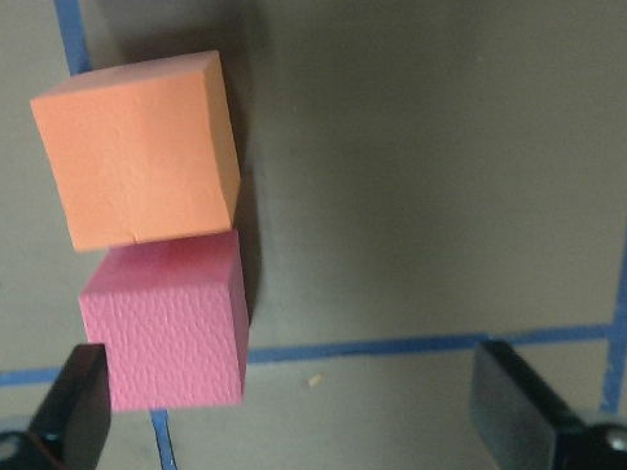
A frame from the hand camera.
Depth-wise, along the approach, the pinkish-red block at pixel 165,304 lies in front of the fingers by 7.6 centimeters.
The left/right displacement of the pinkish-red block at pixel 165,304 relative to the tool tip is 4.5 centimeters left.
